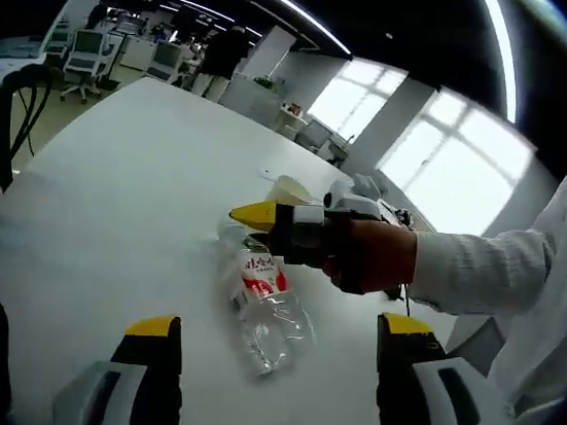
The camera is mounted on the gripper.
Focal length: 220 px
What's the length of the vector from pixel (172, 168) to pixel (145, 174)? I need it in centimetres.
around 5.8 centimetres
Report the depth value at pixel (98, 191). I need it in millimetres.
around 192 millimetres
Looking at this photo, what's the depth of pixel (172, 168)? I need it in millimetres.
around 323 millimetres
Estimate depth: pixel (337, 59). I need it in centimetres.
around 413.4 centimetres
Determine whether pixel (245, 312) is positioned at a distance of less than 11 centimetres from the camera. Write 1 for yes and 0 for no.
0
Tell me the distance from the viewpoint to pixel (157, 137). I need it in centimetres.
around 36.7 centimetres
